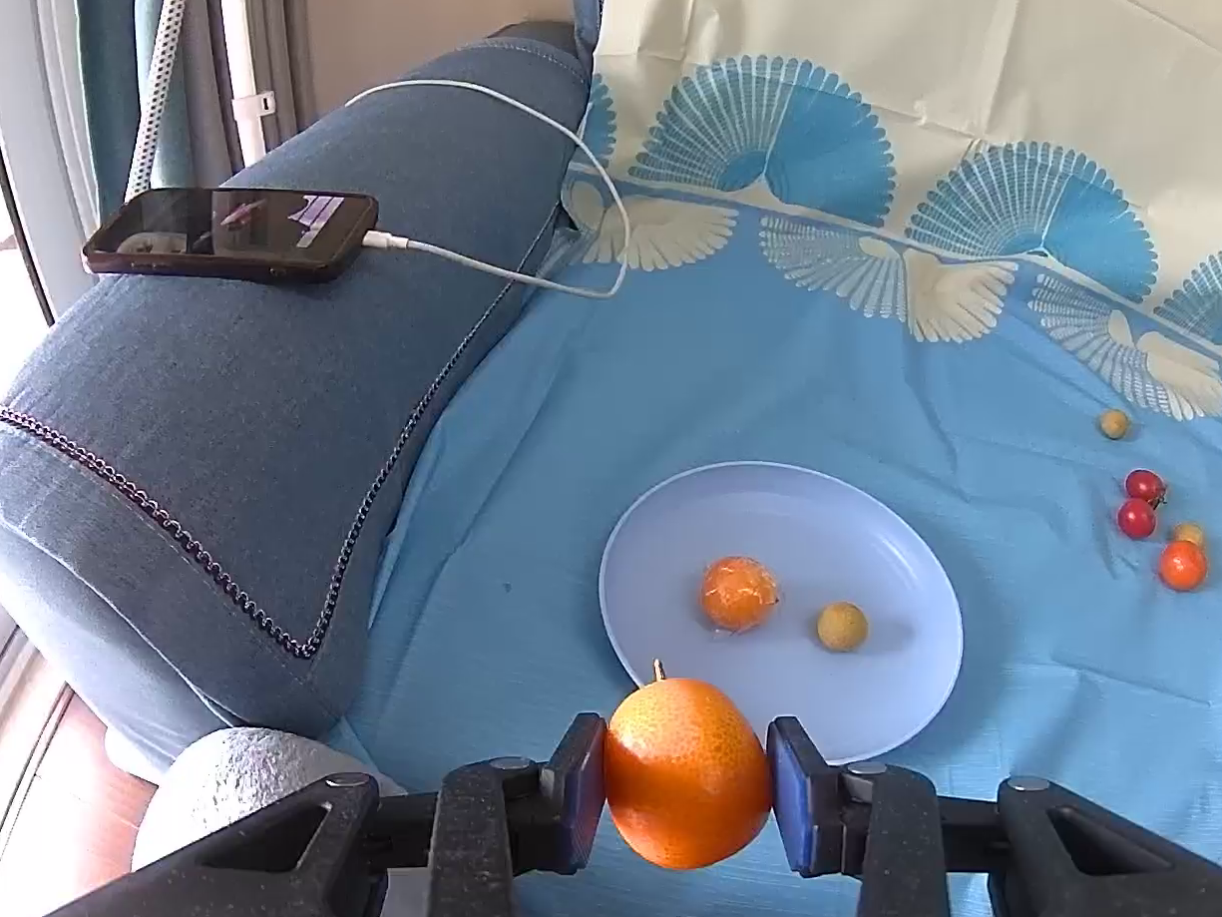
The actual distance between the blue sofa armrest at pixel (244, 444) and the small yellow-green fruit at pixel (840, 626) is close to 0.299 m.
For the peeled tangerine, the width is 0.041 m.
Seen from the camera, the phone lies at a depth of 0.296 m.
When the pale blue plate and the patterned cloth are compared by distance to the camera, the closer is the pale blue plate.
